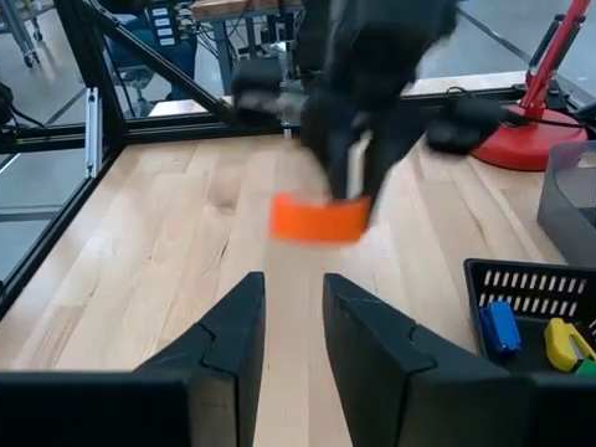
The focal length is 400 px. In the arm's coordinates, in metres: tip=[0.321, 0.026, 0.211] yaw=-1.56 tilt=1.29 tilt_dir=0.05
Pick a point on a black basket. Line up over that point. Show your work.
Black basket: pixel (559, 309)
Spot straight below the gripper: below the picture
Offset right in the picture ≈ 0.214 m
Offset up in the picture ≈ 0.149 m
Picture right, in the arm's axes = (cos(yaw), sin(yaw)) = (cos(-1.56), sin(-1.56)) = (0.011, -1.000)
Picture up, in the arm's axes = (-sin(yaw), cos(yaw)) = (1.000, 0.011)
Move = offset right * picture right + offset up * picture up = 0.214 * (0.011, -1.000) + 0.149 * (1.000, 0.011) = (0.151, -0.212) m
Goal = tip + move = (0.321, 0.026) + (0.151, -0.212) = (0.472, -0.186) m
Length of the move = sqrt(0.151^2 + (-0.212)^2) = 0.260 m
Already lined up (within 0.02 m)? 0.260 >= 0.02, so no
